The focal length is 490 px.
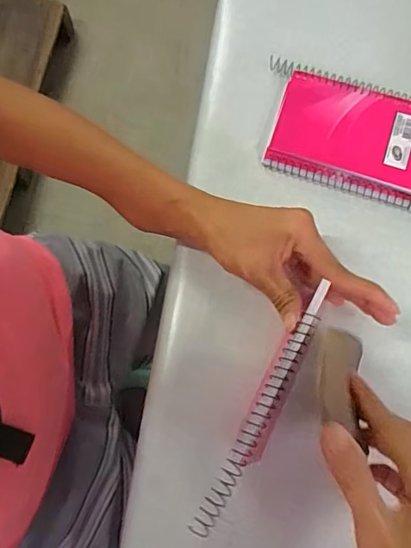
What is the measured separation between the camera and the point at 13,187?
129.4 centimetres

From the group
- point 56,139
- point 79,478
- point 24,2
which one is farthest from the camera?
point 24,2

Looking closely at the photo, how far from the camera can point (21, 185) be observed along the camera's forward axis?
4.241ft

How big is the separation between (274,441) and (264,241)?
0.552ft

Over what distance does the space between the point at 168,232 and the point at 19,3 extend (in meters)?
1.27

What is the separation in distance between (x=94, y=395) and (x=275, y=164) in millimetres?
320

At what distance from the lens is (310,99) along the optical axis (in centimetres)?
42.7

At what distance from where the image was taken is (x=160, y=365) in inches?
15.88

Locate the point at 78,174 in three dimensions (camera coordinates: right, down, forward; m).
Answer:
(-0.103, -0.082, 0.393)

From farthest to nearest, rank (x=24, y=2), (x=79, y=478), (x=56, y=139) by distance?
(x=24, y=2) → (x=79, y=478) → (x=56, y=139)

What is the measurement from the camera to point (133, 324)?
57.7 centimetres

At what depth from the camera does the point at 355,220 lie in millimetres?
419

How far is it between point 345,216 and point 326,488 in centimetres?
21.7

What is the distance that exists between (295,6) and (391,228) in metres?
0.23

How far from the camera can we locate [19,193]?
4.262 feet

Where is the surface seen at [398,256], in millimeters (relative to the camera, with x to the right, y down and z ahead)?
(162, -16, 416)

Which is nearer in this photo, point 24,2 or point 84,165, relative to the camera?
point 84,165

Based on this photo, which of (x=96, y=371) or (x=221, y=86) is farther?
(x=96, y=371)

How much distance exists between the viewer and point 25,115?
0.38m

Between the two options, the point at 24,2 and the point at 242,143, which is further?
the point at 24,2

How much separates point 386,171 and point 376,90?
0.08 metres

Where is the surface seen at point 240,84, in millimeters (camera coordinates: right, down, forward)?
(32, -175, 440)

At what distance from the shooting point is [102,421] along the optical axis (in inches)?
21.47
